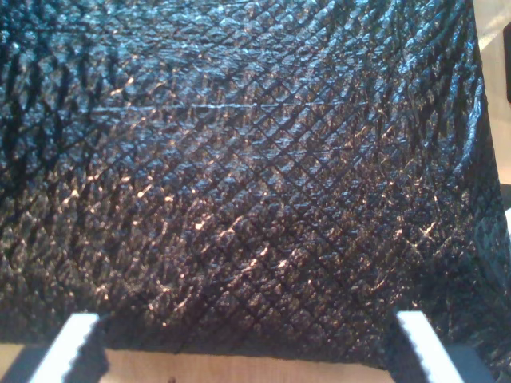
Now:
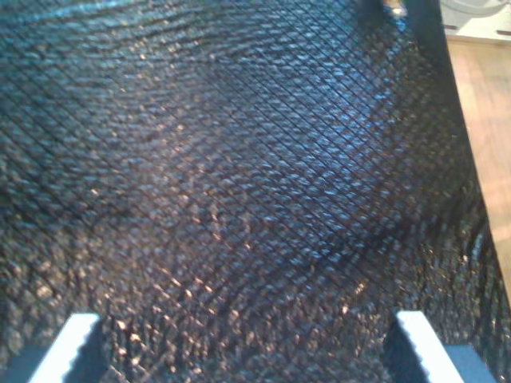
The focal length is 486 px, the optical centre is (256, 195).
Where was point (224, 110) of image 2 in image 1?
out of view
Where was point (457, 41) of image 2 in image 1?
out of view
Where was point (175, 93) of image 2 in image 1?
out of view
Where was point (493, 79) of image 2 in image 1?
out of view
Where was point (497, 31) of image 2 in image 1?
out of view
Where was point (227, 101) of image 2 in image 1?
out of view
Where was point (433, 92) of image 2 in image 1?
out of view
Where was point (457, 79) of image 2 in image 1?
out of view
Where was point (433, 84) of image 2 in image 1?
out of view
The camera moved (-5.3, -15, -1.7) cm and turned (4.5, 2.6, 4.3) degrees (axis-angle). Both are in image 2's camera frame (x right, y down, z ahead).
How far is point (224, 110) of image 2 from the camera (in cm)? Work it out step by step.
Same point in image 1: out of view, so can't triangulate
Estimated depth ≈ 35.6 cm
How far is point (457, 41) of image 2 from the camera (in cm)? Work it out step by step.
Same point in image 1: out of view, so can't triangulate
Estimated depth ≈ 49.3 cm
